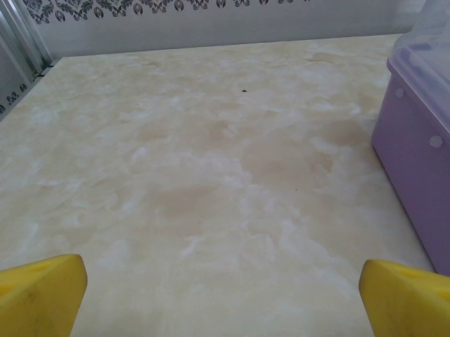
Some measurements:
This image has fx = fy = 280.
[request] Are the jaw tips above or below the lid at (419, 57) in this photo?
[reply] below
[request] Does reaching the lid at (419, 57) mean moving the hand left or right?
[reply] right
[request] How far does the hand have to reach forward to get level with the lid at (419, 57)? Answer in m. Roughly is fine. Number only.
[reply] 0.11
